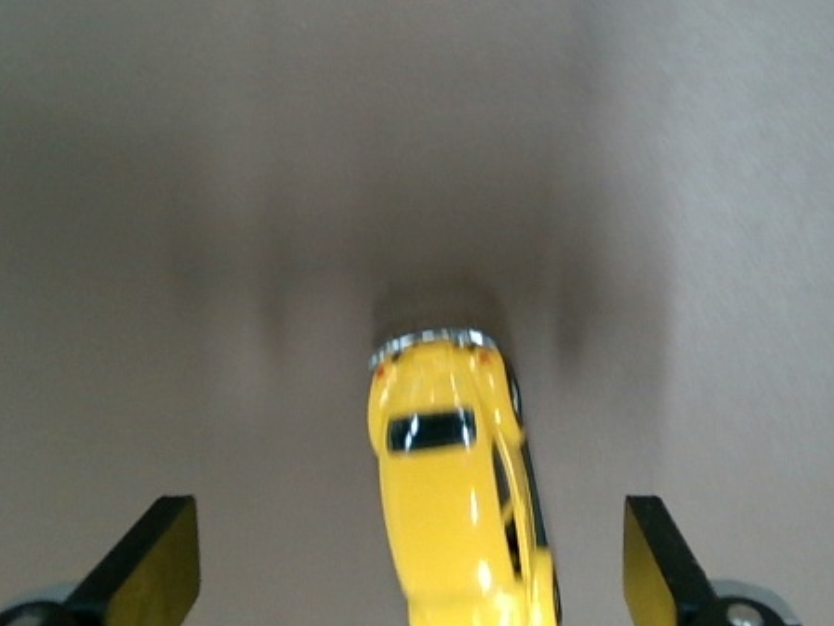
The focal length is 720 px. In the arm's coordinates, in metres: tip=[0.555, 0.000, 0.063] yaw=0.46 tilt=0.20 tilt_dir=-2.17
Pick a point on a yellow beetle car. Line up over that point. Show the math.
Yellow beetle car: pixel (466, 535)
Where the gripper would land: (445, 434)
Error right in the picture ~ 0.006 m
Error up in the picture ~ -0.029 m
Picture right, in the arm's axes = (cos(yaw), sin(yaw)) = (cos(0.46), sin(0.46)) = (0.896, 0.444)
Picture up, in the arm's axes = (-sin(yaw), cos(yaw)) = (-0.444, 0.896)
Move = error right * picture right + error up * picture up = 0.006 * (0.896, 0.444) + (-0.029) * (-0.444, 0.896) = (0.018, -0.023) m
Goal = tip + move = (0.555, 0.000) + (0.018, -0.023) = (0.573, -0.023) m
Distance to move = sqrt(0.018**2 + (-0.023)**2) = 0.029 m
Lined up already (within 0.02 m)? 0.029 >= 0.02, so no
